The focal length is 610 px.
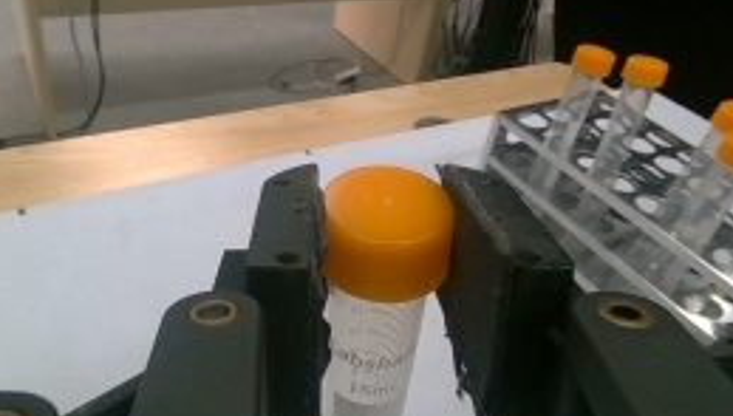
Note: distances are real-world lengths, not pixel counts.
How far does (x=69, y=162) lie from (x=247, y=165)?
0.132 meters

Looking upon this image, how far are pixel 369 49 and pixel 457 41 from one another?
41.4cm

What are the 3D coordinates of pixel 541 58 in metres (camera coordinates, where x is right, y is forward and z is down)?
(0.469, 1.698, -0.405)

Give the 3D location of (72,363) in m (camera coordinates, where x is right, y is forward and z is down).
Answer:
(-0.140, 0.279, 0.074)

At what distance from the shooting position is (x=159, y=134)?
480 millimetres

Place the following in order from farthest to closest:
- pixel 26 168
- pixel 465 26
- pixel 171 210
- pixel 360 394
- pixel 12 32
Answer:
pixel 12 32, pixel 465 26, pixel 26 168, pixel 171 210, pixel 360 394

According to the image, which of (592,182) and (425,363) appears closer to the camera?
(425,363)

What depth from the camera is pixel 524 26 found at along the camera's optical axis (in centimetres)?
162.0

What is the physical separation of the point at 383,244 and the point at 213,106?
1.815 metres

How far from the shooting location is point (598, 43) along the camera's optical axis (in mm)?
1471

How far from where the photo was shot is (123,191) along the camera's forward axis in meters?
0.386

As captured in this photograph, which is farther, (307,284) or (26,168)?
(26,168)

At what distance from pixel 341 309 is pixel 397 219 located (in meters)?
0.017

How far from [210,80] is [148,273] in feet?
5.616

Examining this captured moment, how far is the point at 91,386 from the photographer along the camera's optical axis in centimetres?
27.2

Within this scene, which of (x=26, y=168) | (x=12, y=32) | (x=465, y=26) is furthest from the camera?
(x=12, y=32)

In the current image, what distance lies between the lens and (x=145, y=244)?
0.351m

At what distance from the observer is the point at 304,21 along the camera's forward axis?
2.468 meters

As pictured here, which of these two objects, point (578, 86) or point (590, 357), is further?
point (578, 86)

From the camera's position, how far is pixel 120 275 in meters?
0.329

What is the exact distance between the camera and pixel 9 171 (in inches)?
16.26

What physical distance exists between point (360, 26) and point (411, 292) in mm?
2253

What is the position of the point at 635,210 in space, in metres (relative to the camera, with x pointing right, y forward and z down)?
(0.140, 0.333, 0.001)
